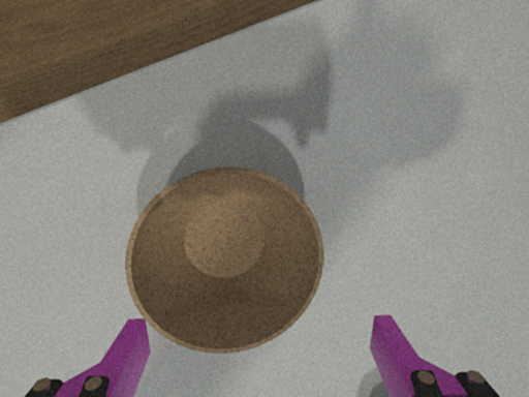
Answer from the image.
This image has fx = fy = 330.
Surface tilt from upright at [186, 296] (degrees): 32
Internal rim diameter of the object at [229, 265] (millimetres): 114
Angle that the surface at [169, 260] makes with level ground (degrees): 56
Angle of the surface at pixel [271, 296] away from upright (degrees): 30
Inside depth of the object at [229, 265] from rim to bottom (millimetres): 48
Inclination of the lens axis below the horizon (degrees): 75
